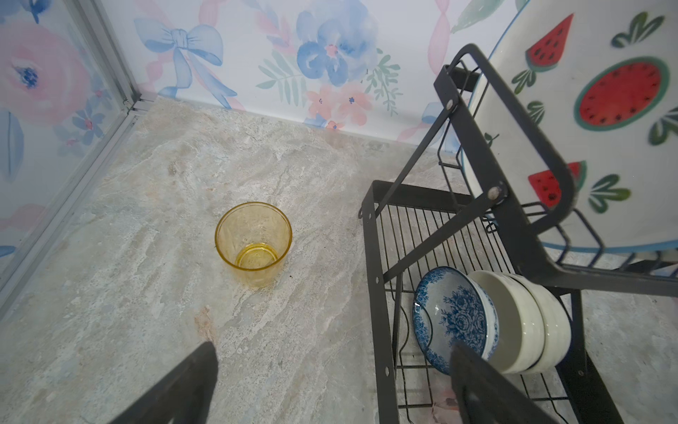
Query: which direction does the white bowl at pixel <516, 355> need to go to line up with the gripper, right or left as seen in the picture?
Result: Left.
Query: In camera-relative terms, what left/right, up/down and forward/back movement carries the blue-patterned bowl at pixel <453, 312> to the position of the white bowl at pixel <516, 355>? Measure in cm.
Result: Right by 3.2 centimeters, down by 1.5 centimeters and back by 7.4 centimeters.
